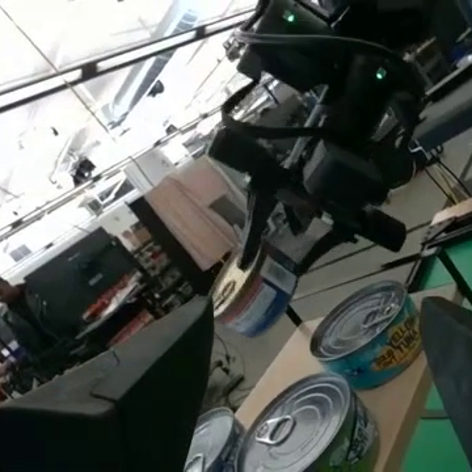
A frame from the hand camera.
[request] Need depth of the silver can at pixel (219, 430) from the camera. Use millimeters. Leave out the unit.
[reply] 315
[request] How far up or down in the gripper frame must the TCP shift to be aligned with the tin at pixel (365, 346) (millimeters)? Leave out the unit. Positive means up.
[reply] -107
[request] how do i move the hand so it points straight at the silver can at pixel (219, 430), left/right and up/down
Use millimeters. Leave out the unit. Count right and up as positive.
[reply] [-56, -186]
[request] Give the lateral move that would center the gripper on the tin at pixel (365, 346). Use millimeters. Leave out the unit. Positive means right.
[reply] +45
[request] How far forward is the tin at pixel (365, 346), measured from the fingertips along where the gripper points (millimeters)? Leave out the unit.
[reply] 144
